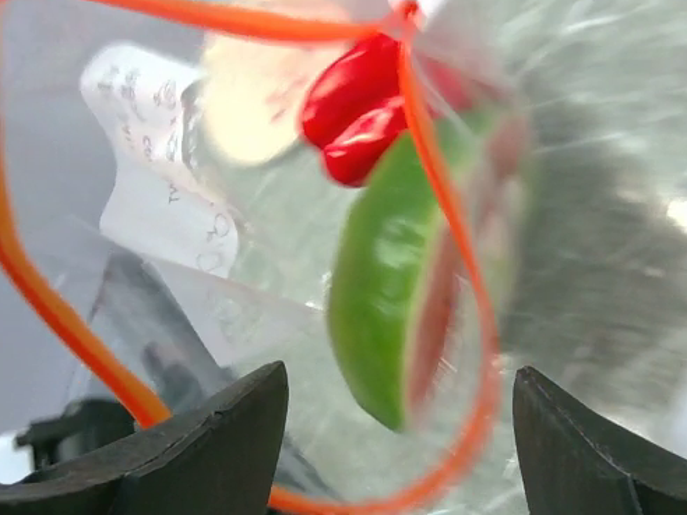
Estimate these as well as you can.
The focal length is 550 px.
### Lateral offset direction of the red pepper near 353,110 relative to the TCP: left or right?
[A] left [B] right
A

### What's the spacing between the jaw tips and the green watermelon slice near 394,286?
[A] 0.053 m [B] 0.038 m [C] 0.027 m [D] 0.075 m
B

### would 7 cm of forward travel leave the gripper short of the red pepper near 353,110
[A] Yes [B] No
A

